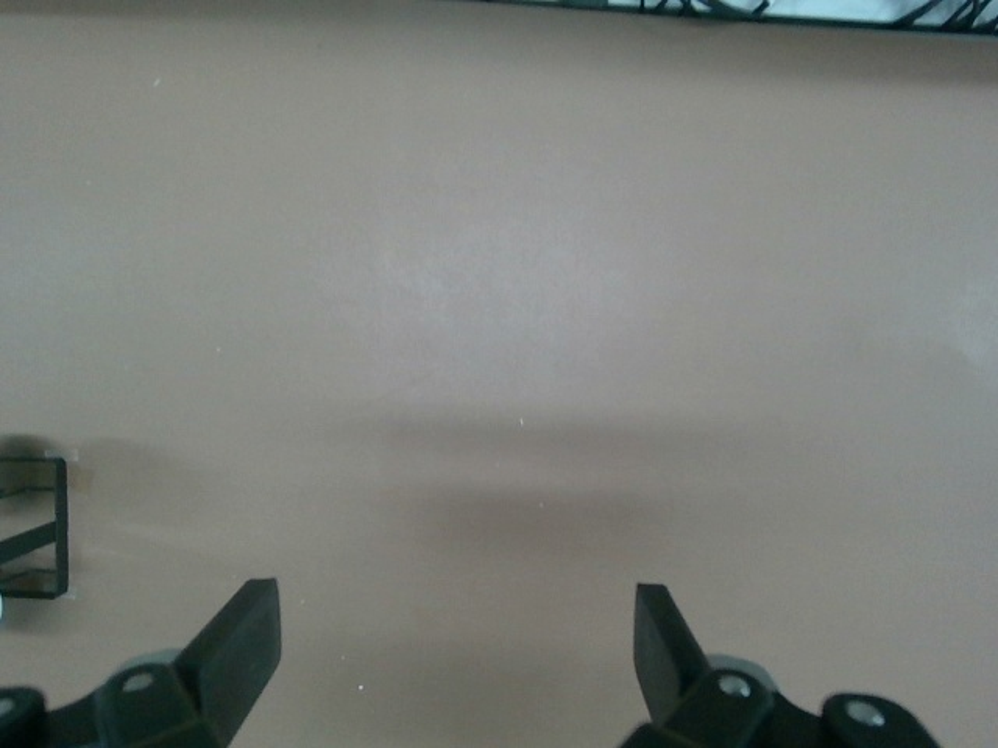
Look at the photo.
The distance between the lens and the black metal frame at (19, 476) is 561 mm.
